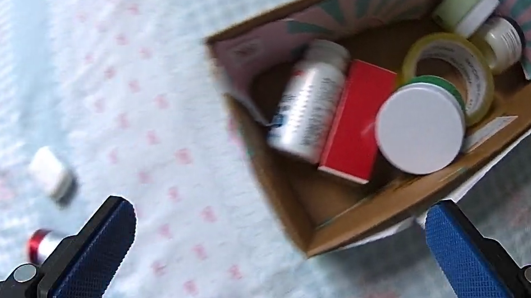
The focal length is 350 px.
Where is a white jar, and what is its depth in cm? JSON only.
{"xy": [298, 130], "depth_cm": 27.9}
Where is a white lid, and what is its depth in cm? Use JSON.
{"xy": [420, 125], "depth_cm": 24.3}
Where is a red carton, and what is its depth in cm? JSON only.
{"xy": [352, 148], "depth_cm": 28.0}
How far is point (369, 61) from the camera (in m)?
0.341
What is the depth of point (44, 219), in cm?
30.6
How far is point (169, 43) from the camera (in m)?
0.357
